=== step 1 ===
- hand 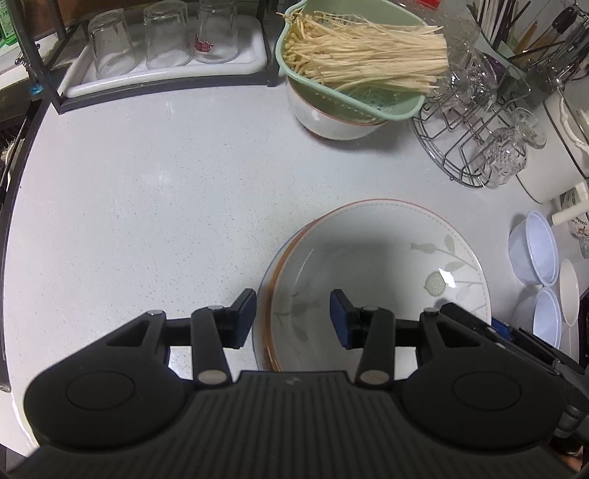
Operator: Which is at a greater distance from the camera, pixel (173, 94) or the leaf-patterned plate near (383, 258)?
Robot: Pixel (173, 94).
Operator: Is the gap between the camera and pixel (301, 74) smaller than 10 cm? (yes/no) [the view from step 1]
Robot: No.
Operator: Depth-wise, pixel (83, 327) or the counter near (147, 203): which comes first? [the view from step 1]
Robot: Pixel (83, 327).
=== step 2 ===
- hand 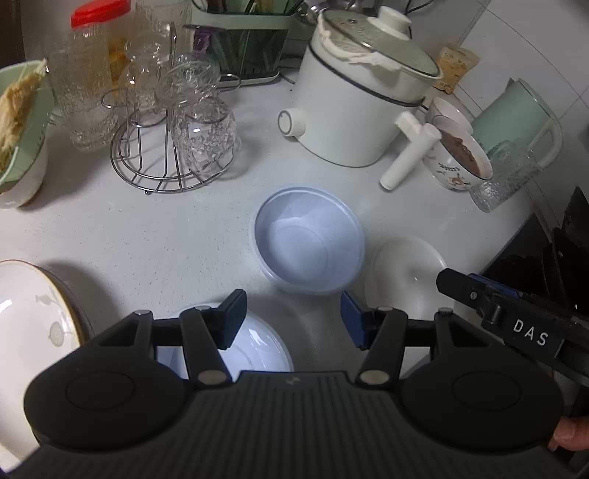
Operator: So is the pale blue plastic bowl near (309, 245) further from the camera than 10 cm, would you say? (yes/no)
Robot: Yes.
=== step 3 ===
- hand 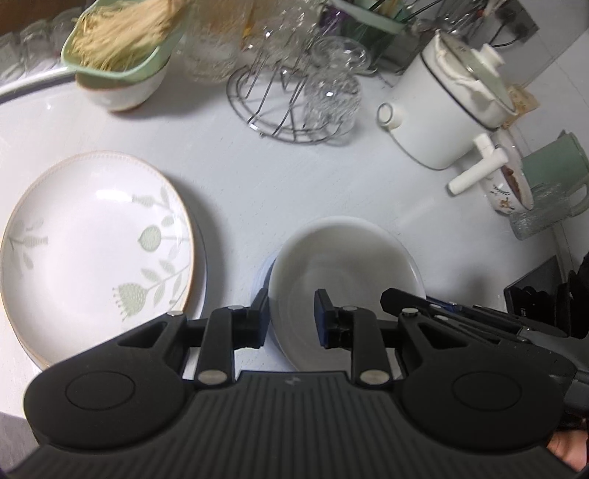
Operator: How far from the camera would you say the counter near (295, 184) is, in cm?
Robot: 31.1 cm.
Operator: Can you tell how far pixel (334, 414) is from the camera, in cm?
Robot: 4.8 cm.
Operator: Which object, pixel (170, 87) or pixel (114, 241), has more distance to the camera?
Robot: Pixel (170, 87).
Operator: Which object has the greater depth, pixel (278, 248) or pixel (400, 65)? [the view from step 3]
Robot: Pixel (400, 65).
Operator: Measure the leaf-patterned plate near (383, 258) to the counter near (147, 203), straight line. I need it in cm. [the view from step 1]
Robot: 21.8 cm.
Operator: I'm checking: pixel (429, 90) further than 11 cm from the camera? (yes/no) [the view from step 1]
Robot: Yes.
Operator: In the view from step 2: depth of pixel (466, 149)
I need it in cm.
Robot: 45.5 cm.
